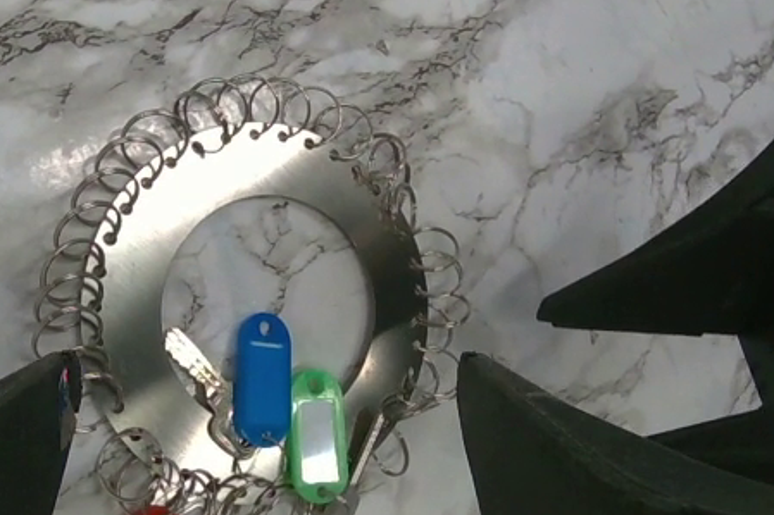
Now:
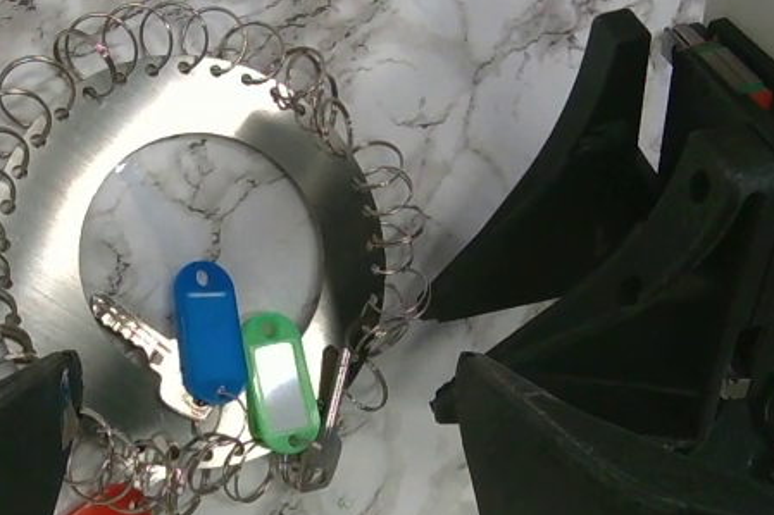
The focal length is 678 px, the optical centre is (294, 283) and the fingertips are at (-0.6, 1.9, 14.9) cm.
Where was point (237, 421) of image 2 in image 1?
[274, 465]
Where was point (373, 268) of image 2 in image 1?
[415, 344]
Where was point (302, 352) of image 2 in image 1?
[340, 410]
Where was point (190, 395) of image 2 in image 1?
[237, 434]
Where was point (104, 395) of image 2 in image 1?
[161, 422]
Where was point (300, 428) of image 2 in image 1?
[330, 481]
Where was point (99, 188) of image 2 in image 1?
[189, 233]
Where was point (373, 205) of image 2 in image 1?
[424, 286]
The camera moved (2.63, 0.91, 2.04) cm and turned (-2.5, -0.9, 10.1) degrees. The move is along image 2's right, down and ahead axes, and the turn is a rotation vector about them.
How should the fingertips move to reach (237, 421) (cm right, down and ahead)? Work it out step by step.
In image 1: (274, 465)
Lens distortion: small
Corrected for the turn = (274, 465) rotated by (2.5, 0.9, -10.1) degrees = (314, 434)
Parallax in x = 314 − 237 = 77 px
Pixels from centre = 314 − 294 = 20 px
Depth = (focal length × move right − pixels from centre × move ahead) ÷ parallax = (678 × 2.63 − 20 × 2.04) ÷ 77 = (1783.14 − 40.8) ÷ 77 = 1742.34 ÷ 77 = 22.6 cm
Right of the camera = (x − centre x) × depth ÷ focal length = (237 − 294) × 22.6 ÷ 678 = -1.9 cm
Down from the camera = (y − centre y) × depth ÷ focal length = (421 − 283) × 22.6 ÷ 678 = 4.6 cm
From the fingertips = (right, down, depth) − fingertips = (-1.9, 4.6, 22.6) − (-0.6, 1.9, 14.9) = (-1.3, 2.7, 7.7) cm
If I closed now, would that point be between the fingertips? no
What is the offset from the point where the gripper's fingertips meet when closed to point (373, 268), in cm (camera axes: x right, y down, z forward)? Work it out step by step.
In image 1: (415, 344)
Lens distortion: small
Corrected for the turn = (415, 344) rotated by (2.5, 0.9, -10.1) degrees = (432, 291)
Parallax in x = 432 − 373 = 59 px
Pixels from centre = 432 − 294 = 138 px
Depth = (focal length × move right − pixels from centre × move ahead) ÷ parallax = (678 × 2.63 − 138 × 2.04) ÷ 59 = (1783.14 − 281.52) ÷ 59 = 1501.62 ÷ 59 = 25.5 cm
Right of the camera = (x − centre x) × depth ÷ focal length = (373 − 294) × 25.5 ÷ 678 = 3.0 cm
Down from the camera = (y − centre y) × depth ÷ focal length = (268 − 283) × 25.5 ÷ 678 = -0.6 cm
From the fingertips = (right, down, depth) − fingertips = (3.0, -0.6, 25.5) − (-0.6, 1.9, 14.9) = (3.6, -2.5, 10.6) cm
If I closed now, would that point be between the fingertips? no
